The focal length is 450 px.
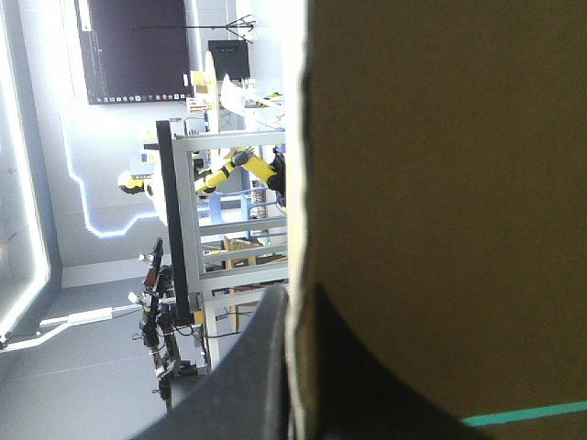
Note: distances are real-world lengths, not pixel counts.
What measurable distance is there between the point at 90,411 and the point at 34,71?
10.642 feet

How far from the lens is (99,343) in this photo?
412.7 centimetres

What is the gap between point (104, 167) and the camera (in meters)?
4.894

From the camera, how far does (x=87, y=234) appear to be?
5.016 meters

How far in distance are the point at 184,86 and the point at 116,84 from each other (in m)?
0.690

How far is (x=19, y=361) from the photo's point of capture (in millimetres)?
3933

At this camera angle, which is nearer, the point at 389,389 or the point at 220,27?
the point at 389,389

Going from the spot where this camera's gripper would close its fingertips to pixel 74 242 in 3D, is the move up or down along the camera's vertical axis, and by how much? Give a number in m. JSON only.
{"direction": "down", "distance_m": 0.462}

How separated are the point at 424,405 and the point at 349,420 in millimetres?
12

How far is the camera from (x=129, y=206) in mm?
5045

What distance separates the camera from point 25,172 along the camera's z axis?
4.472 meters

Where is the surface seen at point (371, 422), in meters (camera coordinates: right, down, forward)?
(0.011, 0.030, 0.061)

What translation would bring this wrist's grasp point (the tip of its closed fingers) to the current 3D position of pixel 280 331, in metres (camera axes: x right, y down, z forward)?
(-0.004, -0.005, -0.029)

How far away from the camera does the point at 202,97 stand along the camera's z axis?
158.49 inches

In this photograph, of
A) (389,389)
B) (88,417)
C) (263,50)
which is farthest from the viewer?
(263,50)

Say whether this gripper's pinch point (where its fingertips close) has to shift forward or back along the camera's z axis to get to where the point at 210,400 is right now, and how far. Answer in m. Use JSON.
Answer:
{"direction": "back", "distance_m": 0.051}

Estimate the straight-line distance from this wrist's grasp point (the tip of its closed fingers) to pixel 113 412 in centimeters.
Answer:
391.5

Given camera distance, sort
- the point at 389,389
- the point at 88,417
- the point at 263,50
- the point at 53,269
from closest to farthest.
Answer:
1. the point at 389,389
2. the point at 88,417
3. the point at 263,50
4. the point at 53,269

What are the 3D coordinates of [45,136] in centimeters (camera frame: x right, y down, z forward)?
(-250.5, -63.1, 469.4)

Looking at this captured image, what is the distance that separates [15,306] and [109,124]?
1999 millimetres

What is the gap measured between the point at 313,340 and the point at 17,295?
510.9 cm

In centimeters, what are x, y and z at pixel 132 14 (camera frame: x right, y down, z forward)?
(-159.1, -185.9, 463.2)

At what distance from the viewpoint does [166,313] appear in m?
1.838

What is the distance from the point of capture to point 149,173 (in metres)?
2.719

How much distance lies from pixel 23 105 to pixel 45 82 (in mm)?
331

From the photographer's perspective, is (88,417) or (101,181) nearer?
(88,417)

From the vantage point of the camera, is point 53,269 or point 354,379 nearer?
point 354,379
